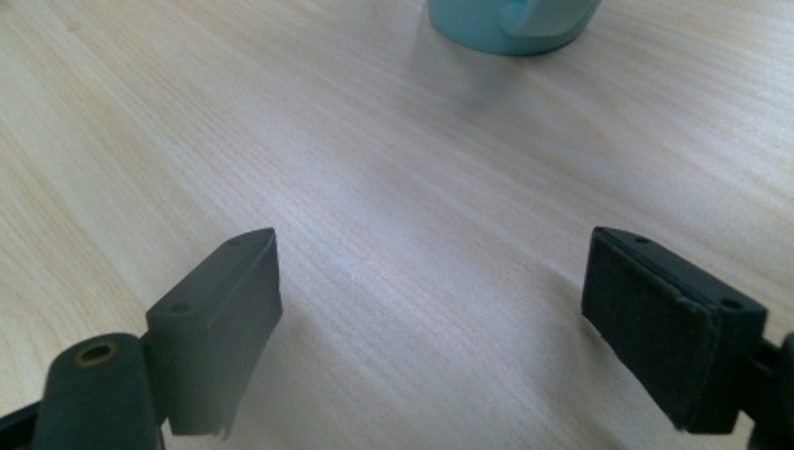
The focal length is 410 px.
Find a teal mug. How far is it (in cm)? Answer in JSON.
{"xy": [502, 27], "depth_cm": 14.0}
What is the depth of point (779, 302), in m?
0.108
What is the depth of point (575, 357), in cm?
10.3
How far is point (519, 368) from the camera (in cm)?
10.2
